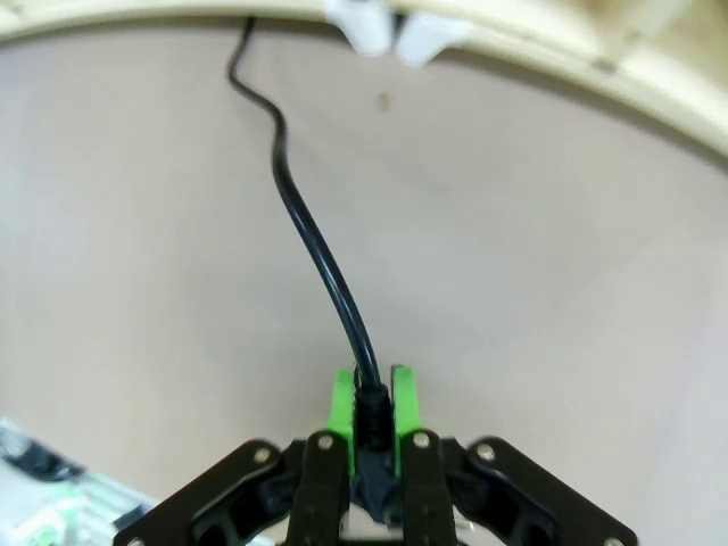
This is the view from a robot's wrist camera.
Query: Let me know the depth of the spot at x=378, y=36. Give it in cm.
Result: 28.2 centimeters or so.
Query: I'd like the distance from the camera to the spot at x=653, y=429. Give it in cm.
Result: That's 27.9 centimeters.
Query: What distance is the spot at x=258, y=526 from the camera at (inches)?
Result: Close to 3.8 inches.
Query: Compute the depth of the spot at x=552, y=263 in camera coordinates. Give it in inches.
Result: I'd say 11.4 inches.
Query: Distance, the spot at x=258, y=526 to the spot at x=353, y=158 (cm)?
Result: About 25.4 centimeters, straight-line.
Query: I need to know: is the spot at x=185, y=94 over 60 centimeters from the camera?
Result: no
